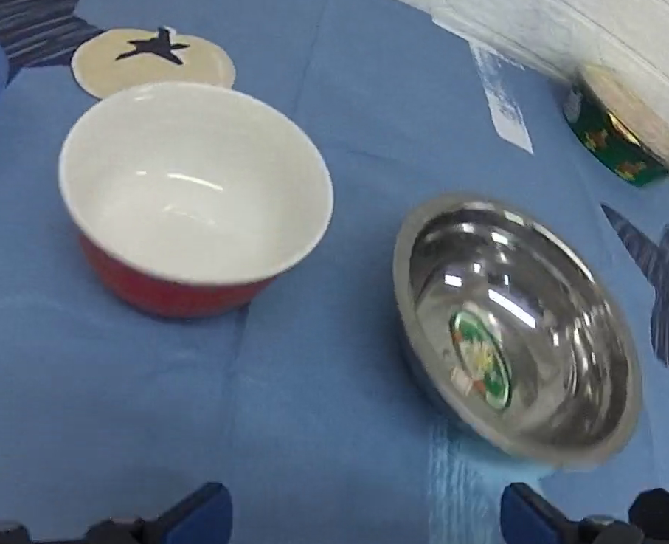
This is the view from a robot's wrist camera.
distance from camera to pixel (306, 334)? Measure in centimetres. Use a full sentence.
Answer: The camera sees pixel (306, 334) at a depth of 24.1 cm.
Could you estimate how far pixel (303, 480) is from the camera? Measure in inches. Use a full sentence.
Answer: Pixel (303, 480) has a depth from the camera of 7.9 in.
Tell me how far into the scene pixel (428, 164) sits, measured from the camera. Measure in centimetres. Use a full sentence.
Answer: From the viewpoint of this photo, pixel (428, 164) is 35.9 cm away.
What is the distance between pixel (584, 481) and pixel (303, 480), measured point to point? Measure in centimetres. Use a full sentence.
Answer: From pixel (584, 481) to pixel (303, 480) it is 15.4 cm.
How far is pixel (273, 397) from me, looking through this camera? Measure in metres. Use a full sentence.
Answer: Pixel (273, 397) appears at a camera distance of 0.217 m.
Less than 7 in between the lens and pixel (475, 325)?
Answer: no
